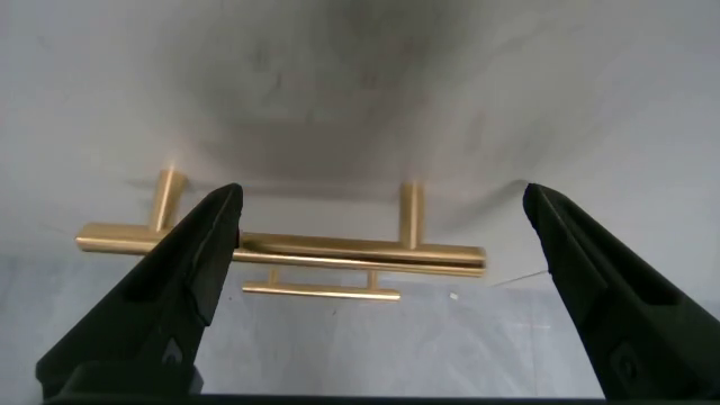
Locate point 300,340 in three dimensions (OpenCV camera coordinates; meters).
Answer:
(-0.084, 0.202, 0.534)

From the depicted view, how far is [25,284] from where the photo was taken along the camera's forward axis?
55.5cm

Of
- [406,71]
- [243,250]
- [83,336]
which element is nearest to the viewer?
[83,336]

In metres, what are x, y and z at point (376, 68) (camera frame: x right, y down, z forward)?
(0.004, -0.035, 0.096)

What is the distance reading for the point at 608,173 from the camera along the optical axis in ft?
0.455

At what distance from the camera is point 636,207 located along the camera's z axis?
0.549 feet

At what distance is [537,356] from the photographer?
0.541 metres

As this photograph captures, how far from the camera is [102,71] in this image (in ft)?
0.328

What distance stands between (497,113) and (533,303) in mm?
544

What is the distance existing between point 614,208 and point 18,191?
295 mm

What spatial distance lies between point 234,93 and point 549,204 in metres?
0.107

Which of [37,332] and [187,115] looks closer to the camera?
[187,115]

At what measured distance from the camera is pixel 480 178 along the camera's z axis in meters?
0.147

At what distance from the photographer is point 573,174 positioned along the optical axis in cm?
14.0

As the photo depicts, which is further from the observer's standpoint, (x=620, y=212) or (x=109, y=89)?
(x=620, y=212)

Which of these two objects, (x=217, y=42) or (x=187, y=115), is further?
(x=187, y=115)

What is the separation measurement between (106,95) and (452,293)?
535mm

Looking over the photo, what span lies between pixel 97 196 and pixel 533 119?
0.201 m

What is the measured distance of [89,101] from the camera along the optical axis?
0.113m

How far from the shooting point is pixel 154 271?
3.56 inches

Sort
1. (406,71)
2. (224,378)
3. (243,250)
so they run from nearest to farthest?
1. (406,71)
2. (243,250)
3. (224,378)

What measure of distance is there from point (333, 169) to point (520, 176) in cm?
7.3

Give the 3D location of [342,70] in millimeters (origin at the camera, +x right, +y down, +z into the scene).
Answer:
(-4, -35, 98)
